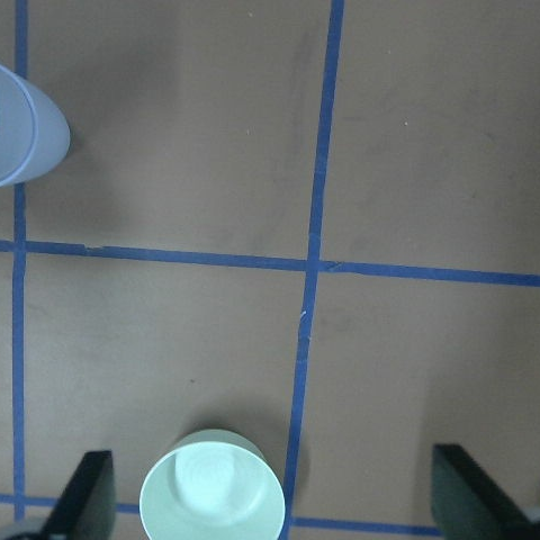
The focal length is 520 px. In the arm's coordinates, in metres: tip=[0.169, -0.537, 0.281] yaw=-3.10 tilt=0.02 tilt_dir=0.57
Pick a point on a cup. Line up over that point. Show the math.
Cup: at (214, 488)
Where the gripper would land: (254, 303)
Gap right in the picture ≈ -0.038 m
Gap up in the picture ≈ -0.167 m
Picture right, in the arm's axes = (cos(yaw), sin(yaw)) = (cos(-3.10), sin(-3.10)) = (-0.999, -0.042)
Picture up, in the arm's axes = (-sin(yaw), cos(yaw)) = (0.042, -0.999)
Move = gap right * picture right + gap up * picture up = -0.038 * (-0.999, -0.042) + (-0.167) * (0.042, -0.999) = (0.031, 0.168) m
Target = tip + move = (0.169, -0.537) + (0.031, 0.168) = (0.200, -0.369) m
Length of the move = sqrt(0.031^2 + 0.168^2) = 0.171 m
Lined up before moving (within 0.02 m)? 0.171 >= 0.02, so no
